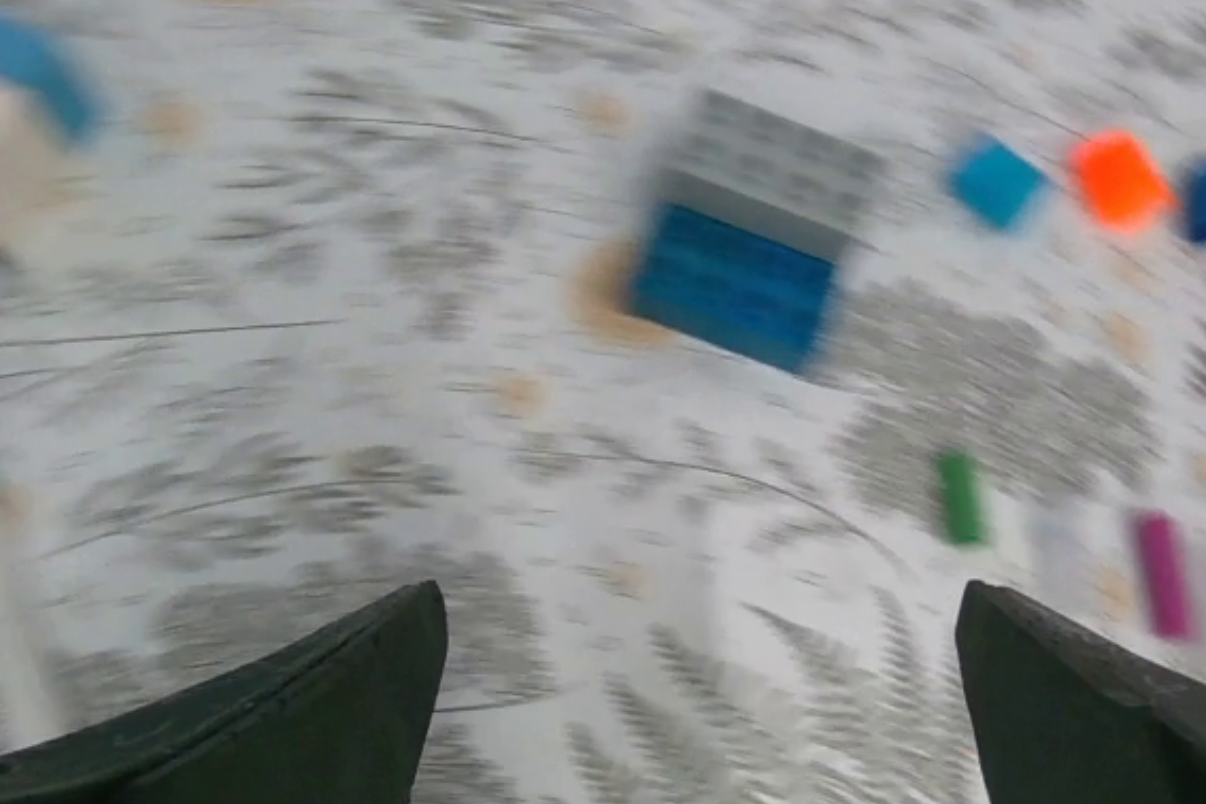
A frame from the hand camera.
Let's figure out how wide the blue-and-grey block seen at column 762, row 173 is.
0.035 metres.
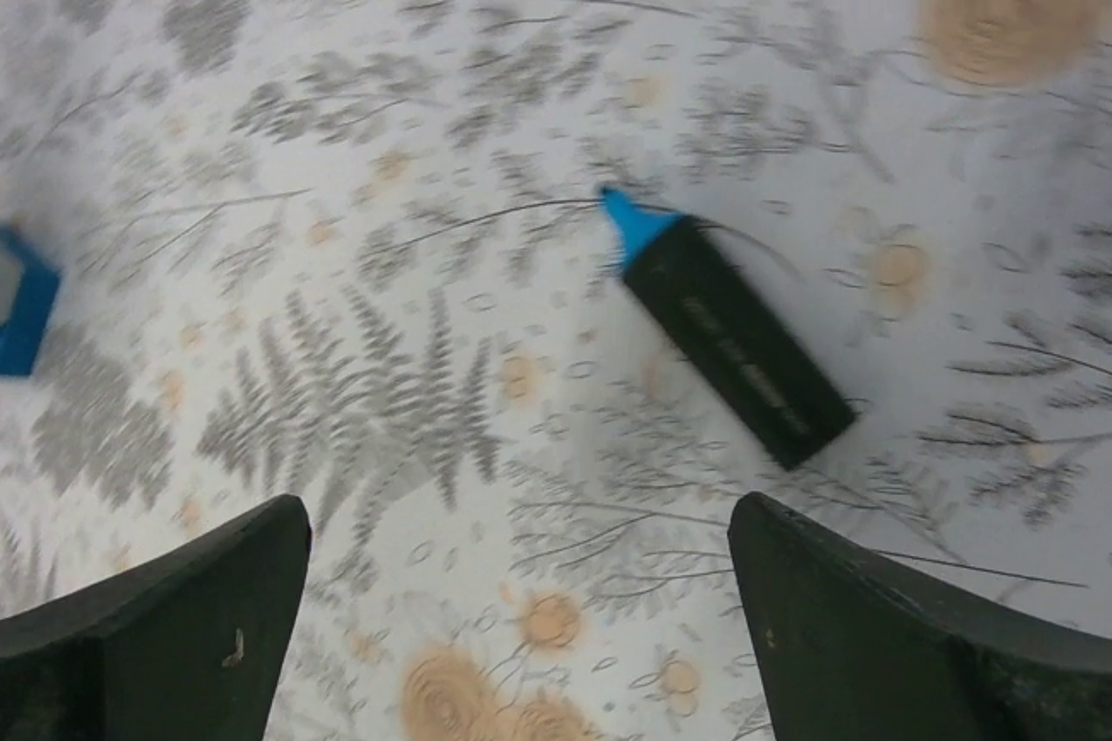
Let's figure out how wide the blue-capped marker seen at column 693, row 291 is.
0.025 metres.
